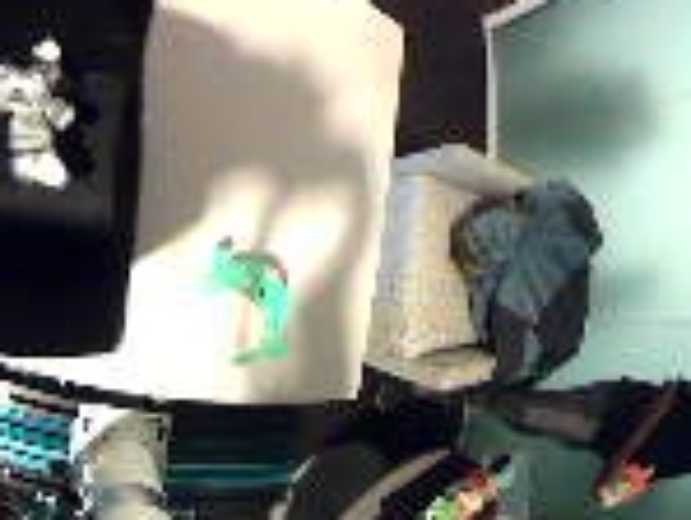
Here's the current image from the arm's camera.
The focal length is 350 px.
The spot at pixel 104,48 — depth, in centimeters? Close to 29.8 cm.
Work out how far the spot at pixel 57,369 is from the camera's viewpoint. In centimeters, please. It's about 36.6 cm away.
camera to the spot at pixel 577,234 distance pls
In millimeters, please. 1228 mm.
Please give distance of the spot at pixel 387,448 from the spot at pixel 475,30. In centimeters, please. I get 295.3 cm.
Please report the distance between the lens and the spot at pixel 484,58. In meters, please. I'd estimate 2.353 m.
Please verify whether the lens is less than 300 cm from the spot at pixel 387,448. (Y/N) Y
